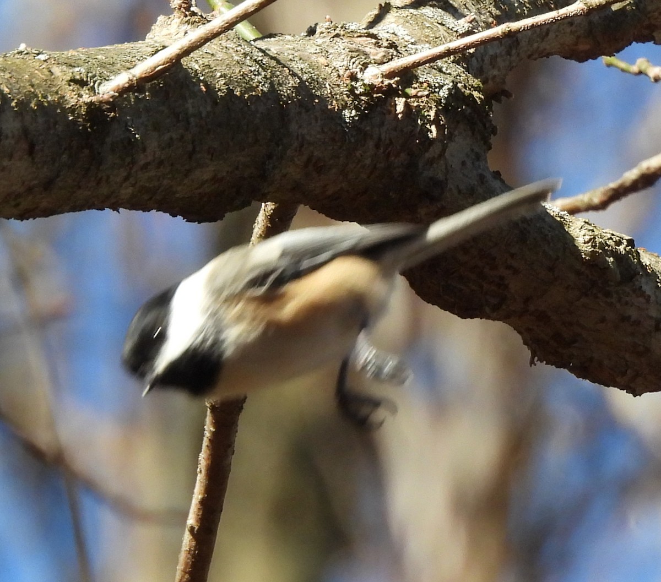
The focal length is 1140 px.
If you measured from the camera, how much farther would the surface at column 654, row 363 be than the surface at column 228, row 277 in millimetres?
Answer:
75 millimeters.
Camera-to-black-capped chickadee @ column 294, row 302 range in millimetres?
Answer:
294 millimeters.
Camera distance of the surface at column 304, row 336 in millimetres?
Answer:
290 millimeters.
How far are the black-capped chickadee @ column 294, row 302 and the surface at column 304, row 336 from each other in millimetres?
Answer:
10 millimeters.
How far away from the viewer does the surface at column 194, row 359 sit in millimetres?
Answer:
281 millimeters.
